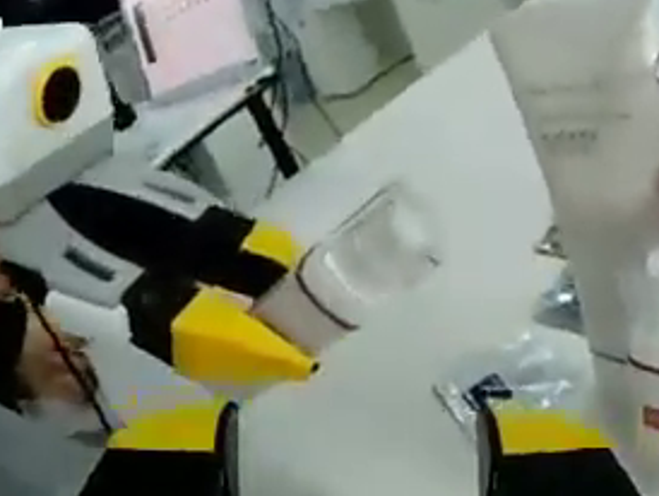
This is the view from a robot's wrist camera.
Query: How much farther from the viewer is the spot at (588, 319) than the spot at (51, 287)? Tell me briefly.
Result: The spot at (588, 319) is farther by 4.1cm.
Query: Tell me the distance between the camera and the spot at (405, 461). Tell me briefly.
Result: 25.6cm.
Query: Is it the spot at (453, 131) or the spot at (80, 263) that's farther from the camera? Tell me briefly.
Result: The spot at (453, 131) is the farther one.
Query: So is the spot at (299, 37) further from the camera than 800cm, would you say? Reply YES or NO.
Result: NO.
Query: Estimate the camera's range to the spot at (234, 306). Tell me briefly.
Result: 17.4cm, roughly.
Query: What's the spatial distance between the spot at (80, 263) and the spot at (405, 461)? Tell me briefly.
Result: They're about 18.9cm apart.
Query: Distance of the spot at (299, 37) relative to the spot at (588, 319)? Tell me briefly.
Result: They're about 391.0cm apart.
